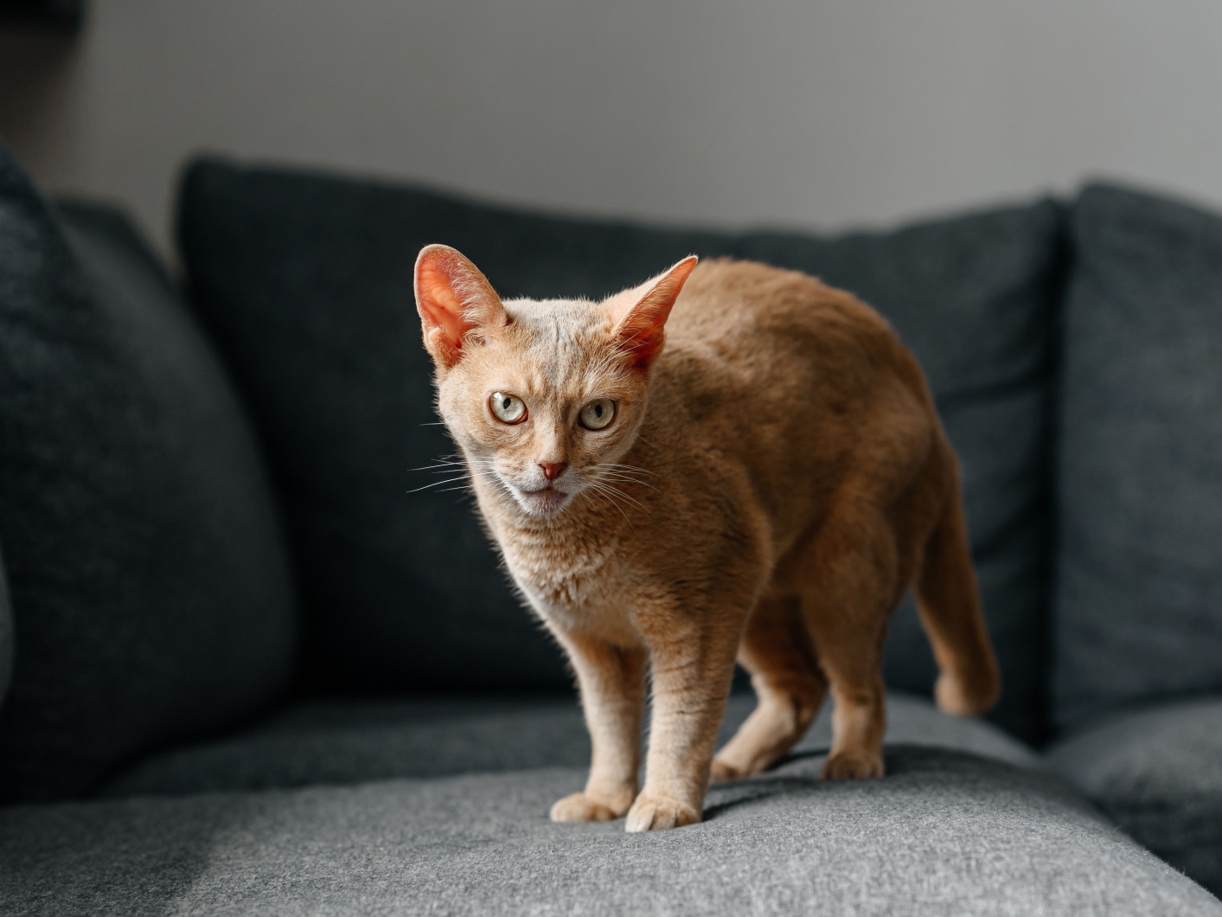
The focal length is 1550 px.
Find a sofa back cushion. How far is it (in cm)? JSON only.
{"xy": [380, 417], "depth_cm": 106.4}
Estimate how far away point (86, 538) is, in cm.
81.8
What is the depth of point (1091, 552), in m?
1.095
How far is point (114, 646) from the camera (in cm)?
82.1
